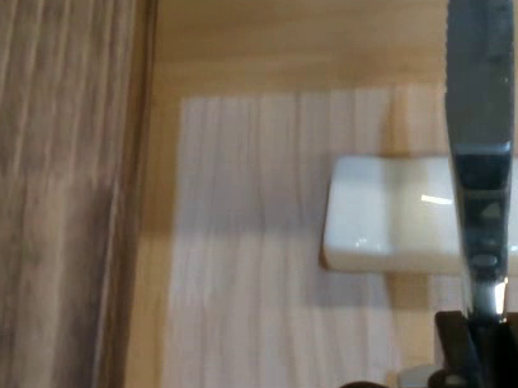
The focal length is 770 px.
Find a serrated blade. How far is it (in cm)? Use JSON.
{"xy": [480, 84], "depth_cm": 13.1}
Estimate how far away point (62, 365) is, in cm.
18.5
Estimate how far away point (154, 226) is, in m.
0.316
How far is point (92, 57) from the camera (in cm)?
21.5
